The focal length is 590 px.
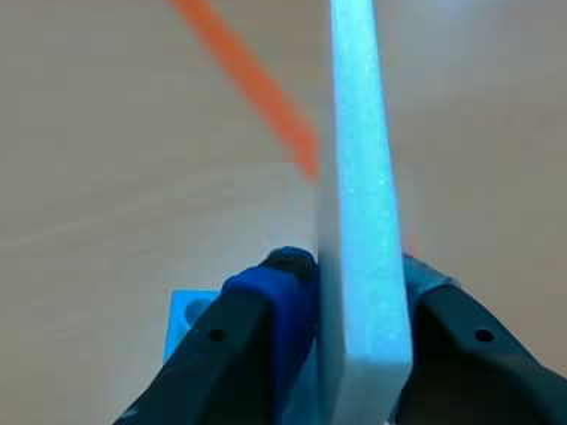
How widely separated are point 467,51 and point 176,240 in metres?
0.24

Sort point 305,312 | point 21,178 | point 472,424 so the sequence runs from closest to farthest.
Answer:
1. point 472,424
2. point 305,312
3. point 21,178

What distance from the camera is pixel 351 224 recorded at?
8.9 cm

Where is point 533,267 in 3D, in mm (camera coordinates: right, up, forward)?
(110, -24, 256)

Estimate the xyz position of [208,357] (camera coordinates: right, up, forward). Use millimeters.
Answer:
(-12, -22, 89)

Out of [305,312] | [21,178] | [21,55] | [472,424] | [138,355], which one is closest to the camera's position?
[472,424]

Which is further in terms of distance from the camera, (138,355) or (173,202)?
(173,202)

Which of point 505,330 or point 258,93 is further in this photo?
point 258,93

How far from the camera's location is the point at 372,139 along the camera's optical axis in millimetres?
98

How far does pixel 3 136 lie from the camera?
0.26 metres

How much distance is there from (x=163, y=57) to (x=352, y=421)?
26.8cm

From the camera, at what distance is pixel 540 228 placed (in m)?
0.27

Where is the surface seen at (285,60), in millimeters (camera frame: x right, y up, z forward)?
(1, 86, 337)

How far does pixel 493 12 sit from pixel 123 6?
9.87 inches

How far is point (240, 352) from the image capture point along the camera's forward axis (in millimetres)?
92

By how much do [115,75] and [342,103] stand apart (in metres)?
0.23

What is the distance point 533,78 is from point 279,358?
0.32 m

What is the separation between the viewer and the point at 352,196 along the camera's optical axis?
0.302 ft

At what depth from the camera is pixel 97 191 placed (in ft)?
0.82

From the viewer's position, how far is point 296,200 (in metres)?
0.26

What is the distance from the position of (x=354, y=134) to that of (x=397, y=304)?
0.103 ft

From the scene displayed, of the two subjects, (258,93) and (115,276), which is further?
(258,93)

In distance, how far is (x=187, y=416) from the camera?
0.249 feet
